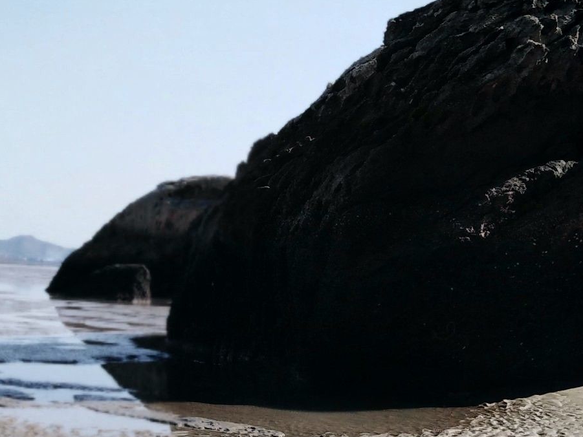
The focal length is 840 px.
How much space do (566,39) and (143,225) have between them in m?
29.8

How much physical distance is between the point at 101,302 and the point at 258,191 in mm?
22318

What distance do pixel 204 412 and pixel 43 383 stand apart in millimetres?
3874

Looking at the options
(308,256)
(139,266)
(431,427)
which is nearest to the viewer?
(431,427)

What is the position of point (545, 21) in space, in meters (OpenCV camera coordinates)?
(4.06, -3.14, 14.10)

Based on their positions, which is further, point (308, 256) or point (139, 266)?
point (139, 266)

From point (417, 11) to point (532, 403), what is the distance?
9.29m

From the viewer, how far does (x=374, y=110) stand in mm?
15766

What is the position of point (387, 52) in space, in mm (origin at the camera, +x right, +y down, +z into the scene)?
(1851, -3211, 16911)

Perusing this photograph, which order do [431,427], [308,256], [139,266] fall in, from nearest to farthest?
[431,427], [308,256], [139,266]

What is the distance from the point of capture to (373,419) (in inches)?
449

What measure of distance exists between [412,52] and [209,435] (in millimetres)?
8739

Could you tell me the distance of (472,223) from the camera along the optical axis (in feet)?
42.5

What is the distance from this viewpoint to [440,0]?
17243 mm

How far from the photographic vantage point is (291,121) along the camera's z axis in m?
18.5

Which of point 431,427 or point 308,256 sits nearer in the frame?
point 431,427

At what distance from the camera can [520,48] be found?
45.3ft

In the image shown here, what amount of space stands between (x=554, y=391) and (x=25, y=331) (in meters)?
15.4

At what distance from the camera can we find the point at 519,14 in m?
14.7

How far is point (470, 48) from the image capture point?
14844mm

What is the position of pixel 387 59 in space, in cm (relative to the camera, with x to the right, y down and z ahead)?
(184, -304, 1672)

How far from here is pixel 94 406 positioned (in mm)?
12346
